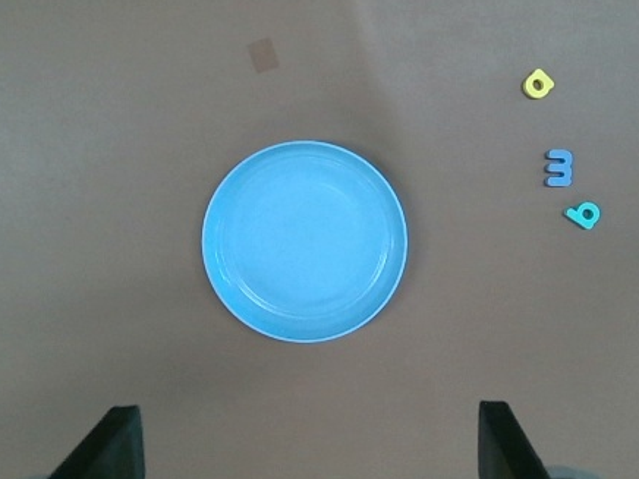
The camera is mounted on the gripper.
breadth of the blue plate - 200mm
range to the blue plate - 569mm
